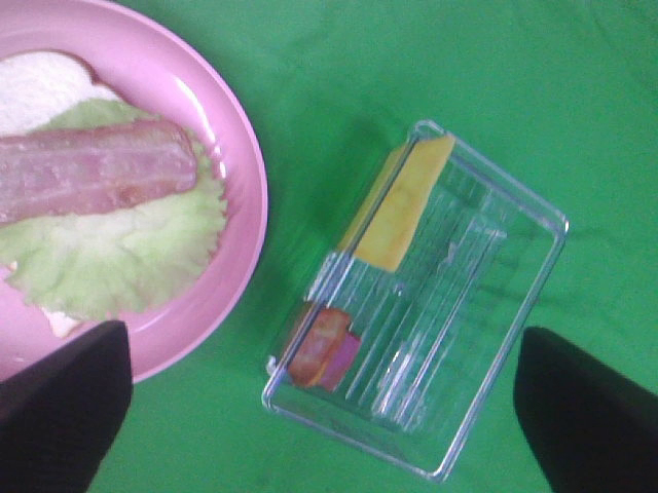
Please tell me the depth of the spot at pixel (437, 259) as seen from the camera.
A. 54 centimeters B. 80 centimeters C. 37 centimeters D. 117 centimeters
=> C.
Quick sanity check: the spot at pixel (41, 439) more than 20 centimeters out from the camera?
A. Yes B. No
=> B.
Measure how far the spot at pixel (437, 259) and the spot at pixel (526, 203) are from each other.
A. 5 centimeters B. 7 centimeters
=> B.
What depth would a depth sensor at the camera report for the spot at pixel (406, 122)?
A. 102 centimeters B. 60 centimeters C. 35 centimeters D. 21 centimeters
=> C.
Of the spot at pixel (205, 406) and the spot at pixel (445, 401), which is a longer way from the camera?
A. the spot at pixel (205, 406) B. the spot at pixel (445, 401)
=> B.
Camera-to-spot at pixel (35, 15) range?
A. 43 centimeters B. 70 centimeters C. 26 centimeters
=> C.
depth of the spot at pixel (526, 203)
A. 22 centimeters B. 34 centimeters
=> B.
